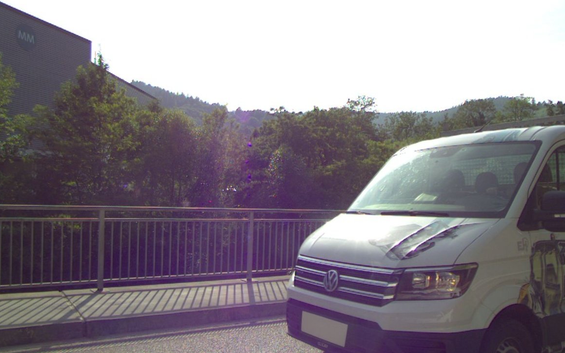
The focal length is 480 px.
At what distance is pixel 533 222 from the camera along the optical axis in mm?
4305

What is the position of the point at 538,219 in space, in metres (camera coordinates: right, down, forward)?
(2.19, 0.36, 4.29)

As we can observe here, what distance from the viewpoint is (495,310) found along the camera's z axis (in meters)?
3.89

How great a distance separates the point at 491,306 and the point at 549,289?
1.88 feet

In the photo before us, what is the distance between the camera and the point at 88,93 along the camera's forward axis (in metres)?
30.9

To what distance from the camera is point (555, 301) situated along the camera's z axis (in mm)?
4308

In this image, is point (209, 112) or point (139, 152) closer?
point (139, 152)

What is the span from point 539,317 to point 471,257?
68 cm

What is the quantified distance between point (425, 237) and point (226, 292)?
3.38 m

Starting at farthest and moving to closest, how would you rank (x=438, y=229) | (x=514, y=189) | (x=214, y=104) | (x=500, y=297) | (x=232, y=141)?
1. (x=232, y=141)
2. (x=214, y=104)
3. (x=514, y=189)
4. (x=438, y=229)
5. (x=500, y=297)

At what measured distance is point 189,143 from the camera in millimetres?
30993

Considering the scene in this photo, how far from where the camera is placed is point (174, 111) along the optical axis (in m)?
31.4

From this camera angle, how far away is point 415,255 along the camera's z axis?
4.51 meters

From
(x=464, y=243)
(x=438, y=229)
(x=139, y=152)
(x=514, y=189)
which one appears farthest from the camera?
(x=139, y=152)

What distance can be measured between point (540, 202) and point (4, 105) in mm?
32723

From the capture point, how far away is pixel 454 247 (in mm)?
4244

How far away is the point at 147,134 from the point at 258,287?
27273 mm

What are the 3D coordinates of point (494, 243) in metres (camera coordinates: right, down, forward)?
(1.76, 0.55, 4.14)

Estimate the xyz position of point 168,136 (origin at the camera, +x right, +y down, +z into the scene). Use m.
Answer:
(-7.35, -2.45, 30.28)

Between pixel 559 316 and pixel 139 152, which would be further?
pixel 139 152

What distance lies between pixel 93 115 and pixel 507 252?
3407cm

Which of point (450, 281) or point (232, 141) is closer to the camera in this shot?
point (450, 281)

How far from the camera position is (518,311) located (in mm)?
3873
